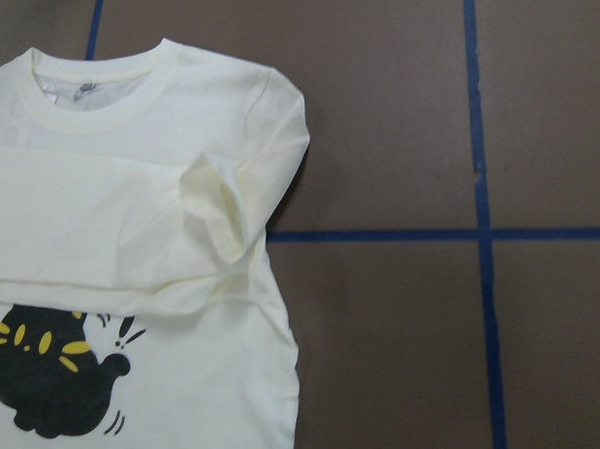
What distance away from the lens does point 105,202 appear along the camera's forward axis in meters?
0.438

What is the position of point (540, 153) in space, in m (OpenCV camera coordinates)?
(0.197, -0.059, 0.368)

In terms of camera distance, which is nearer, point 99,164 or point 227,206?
point 227,206

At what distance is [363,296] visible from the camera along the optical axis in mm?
368

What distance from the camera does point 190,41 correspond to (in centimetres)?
47.1

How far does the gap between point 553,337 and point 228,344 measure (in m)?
0.253

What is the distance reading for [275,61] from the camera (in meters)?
0.443

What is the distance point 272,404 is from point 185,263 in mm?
143

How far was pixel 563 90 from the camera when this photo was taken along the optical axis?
377 millimetres

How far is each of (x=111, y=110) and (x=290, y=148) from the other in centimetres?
20.3

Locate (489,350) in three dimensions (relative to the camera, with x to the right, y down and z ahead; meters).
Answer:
(0.142, 0.095, 0.339)

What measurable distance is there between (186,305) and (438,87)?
0.973ft

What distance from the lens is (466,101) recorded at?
15.45 inches

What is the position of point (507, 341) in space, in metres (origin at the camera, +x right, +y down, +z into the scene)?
(0.156, 0.088, 0.338)

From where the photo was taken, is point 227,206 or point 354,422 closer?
point 354,422

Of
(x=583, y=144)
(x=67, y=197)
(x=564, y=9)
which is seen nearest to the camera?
(x=583, y=144)

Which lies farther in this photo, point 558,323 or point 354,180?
point 354,180

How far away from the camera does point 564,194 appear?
356 mm

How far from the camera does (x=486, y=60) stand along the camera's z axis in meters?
0.398

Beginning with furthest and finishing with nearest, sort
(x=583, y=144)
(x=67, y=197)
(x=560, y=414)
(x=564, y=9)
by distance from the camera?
1. (x=67, y=197)
2. (x=564, y=9)
3. (x=583, y=144)
4. (x=560, y=414)

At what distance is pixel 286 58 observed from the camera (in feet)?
1.449

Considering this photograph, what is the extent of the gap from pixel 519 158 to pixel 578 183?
4.8 centimetres

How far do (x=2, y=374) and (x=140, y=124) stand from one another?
0.270 meters
